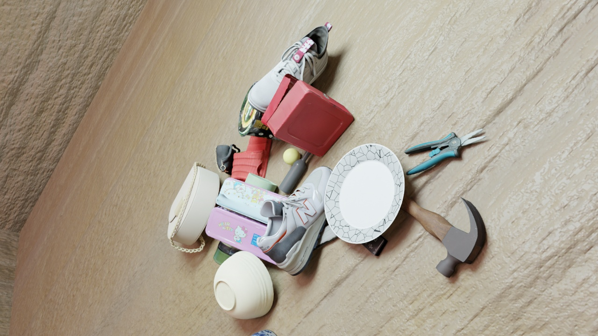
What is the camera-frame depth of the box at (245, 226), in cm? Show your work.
Edges: (227, 178), (275, 264)
True span across the line of sight ≈ 22.4 cm
Apparent span = sqrt((275 - 227)^2 + (264 - 178)^2) = 98 px
Focal length ≈ 430 px
Distance = focal length * true span / apparent span = 430 * 22.4 / 98 = 98.3 cm
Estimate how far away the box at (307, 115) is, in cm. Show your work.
Edges: (271, 98), (340, 136)
True span across the line of sight ≈ 16.9 cm
Apparent span = sqrt((340 - 271)^2 + (136 - 98)^2) = 79 px
Distance = focal length * true span / apparent span = 430 * 16.9 / 79 = 92.0 cm
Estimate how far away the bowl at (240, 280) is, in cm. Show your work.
Edges: (243, 250), (243, 319)
True span across the line of sight ≈ 14.9 cm
Apparent span = 319 - 250 = 69 px
Distance = focal length * true span / apparent span = 430 * 14.9 / 69 = 92.9 cm
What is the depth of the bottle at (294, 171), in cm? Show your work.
Edges: (308, 152), (283, 192)
True span across the line of sight ≈ 11.1 cm
Apparent span = sqrt((308 - 283)^2 + (192 - 152)^2) = 47 px
Distance = focal length * true span / apparent span = 430 * 11.1 / 47 = 101.6 cm
